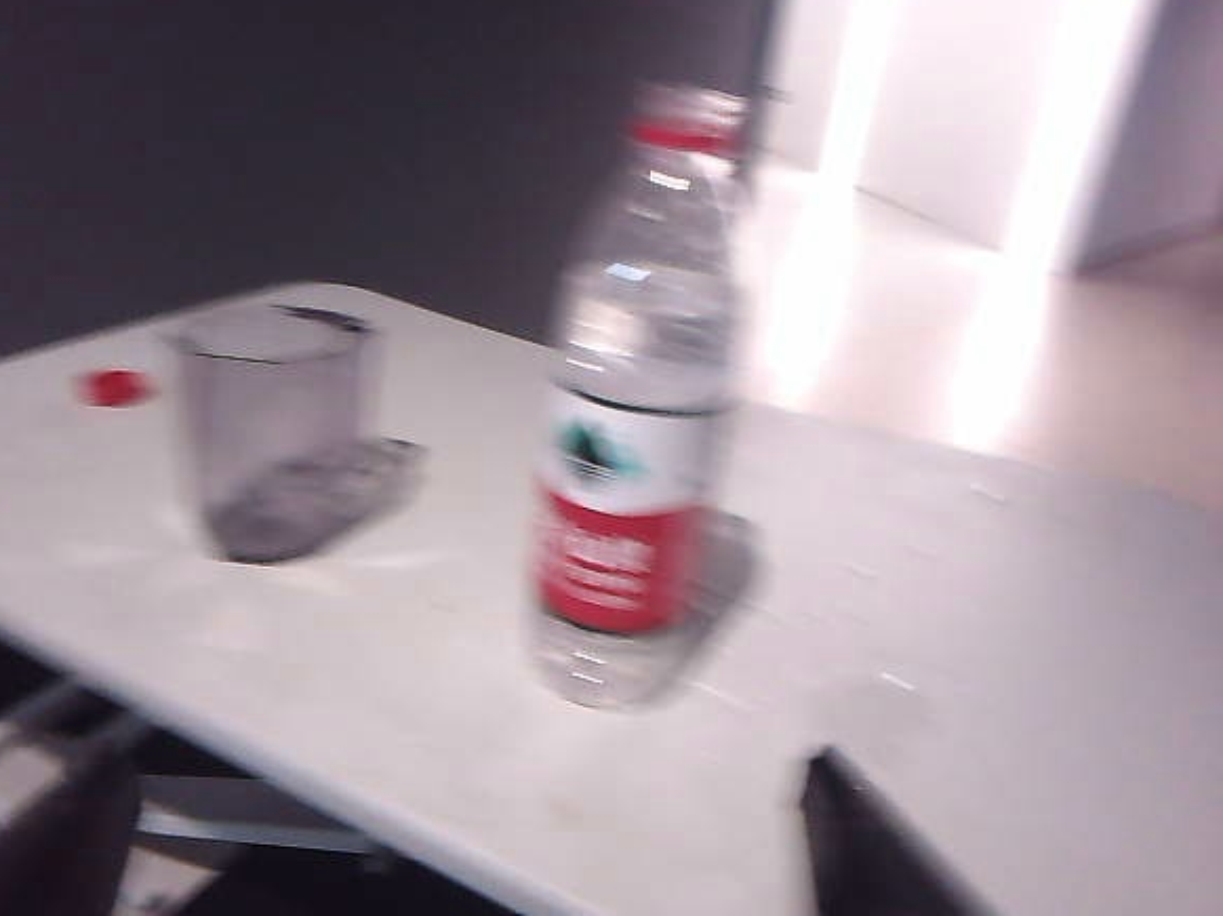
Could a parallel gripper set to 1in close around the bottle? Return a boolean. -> false
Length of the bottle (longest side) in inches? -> 9.2in
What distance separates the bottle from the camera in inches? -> 12.8in
